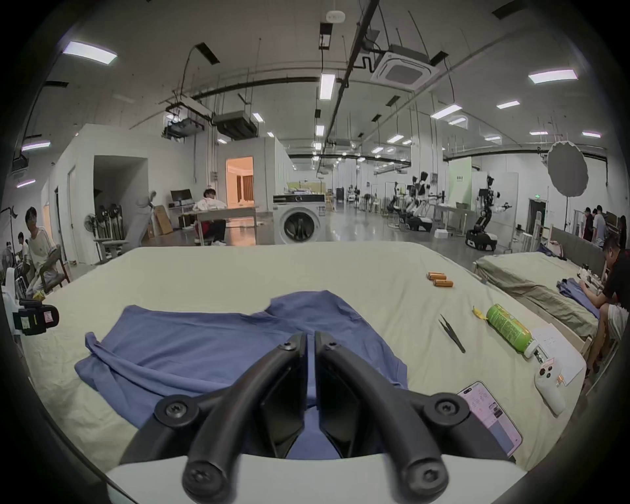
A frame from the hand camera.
the depth at pixel x=202, y=215 (centimeters)? 196
What is the depth value of pixel x=462, y=334 (centimeters)? 31
ok so pixel x=201, y=379 and pixel x=439, y=153, which one is further away from the camera in this shot pixel x=439, y=153
From where this photo was taken, how far away is pixel x=190, y=138 (centimeters)? 499
camera-to-pixel x=348, y=130 minus camera-to-pixel x=168, y=146 (centimeters)? 311
Can you measure pixel x=462, y=334 to pixel x=190, y=138 (centimeters)? 808
Now find how far pixel x=439, y=153 is from pixel x=348, y=130. [centimeters] 413
